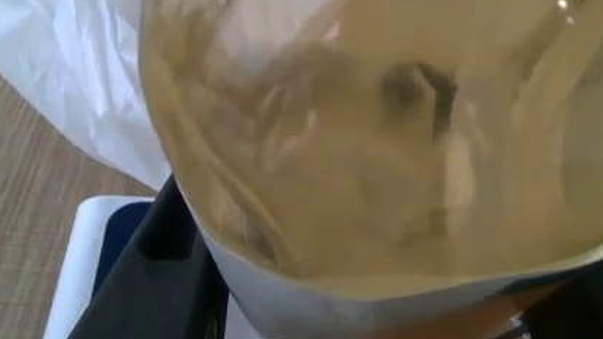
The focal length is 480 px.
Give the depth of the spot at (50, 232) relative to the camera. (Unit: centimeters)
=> Around 21.0 cm.
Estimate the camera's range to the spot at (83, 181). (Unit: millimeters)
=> Around 231 mm.
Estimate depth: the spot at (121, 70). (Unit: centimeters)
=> Around 19.7 cm.
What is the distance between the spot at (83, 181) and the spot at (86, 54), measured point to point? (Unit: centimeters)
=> Around 6.4 cm.
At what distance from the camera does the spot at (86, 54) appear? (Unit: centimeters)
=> Around 20.0 cm.
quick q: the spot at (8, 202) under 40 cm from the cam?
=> Yes.
